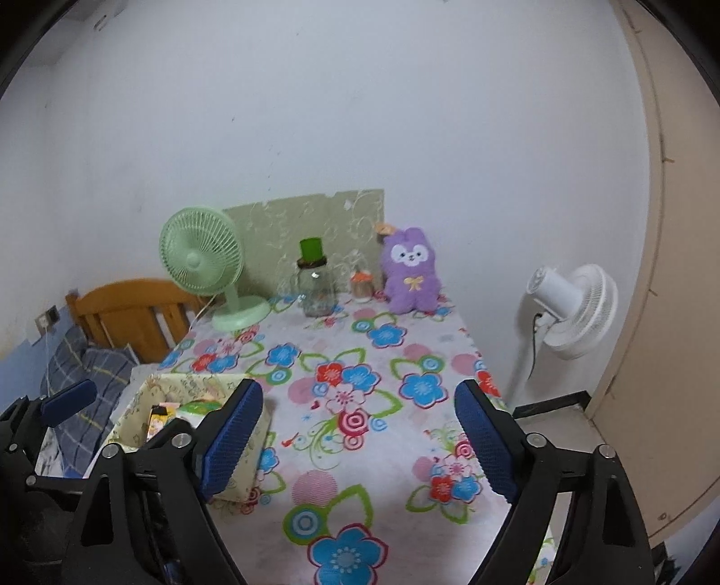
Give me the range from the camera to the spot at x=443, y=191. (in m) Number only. 0.672
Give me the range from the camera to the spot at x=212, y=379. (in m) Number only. 0.354
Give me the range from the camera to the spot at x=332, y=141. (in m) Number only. 0.618
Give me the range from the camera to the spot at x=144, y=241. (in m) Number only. 0.730
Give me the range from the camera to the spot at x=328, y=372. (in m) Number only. 0.499
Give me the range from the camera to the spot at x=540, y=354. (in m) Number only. 0.925
